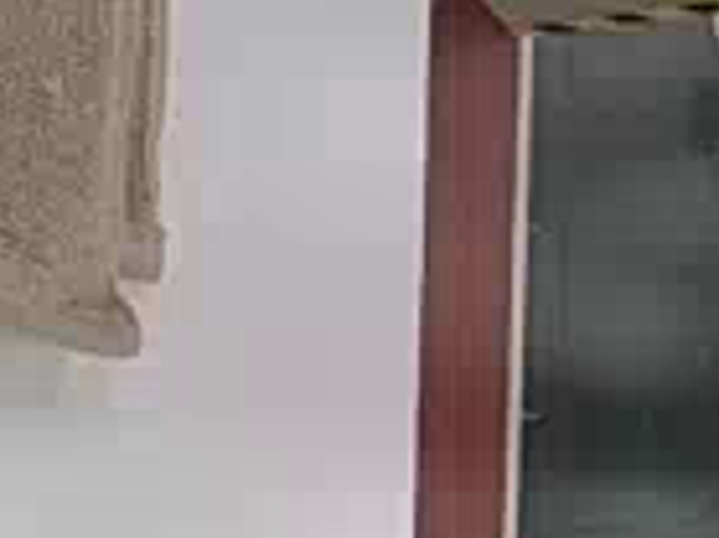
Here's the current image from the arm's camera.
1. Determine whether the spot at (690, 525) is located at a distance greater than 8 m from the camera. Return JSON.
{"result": false}
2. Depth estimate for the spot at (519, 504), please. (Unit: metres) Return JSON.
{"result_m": 3.02}
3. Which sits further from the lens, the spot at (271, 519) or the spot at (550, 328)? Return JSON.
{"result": "spot at (550, 328)"}
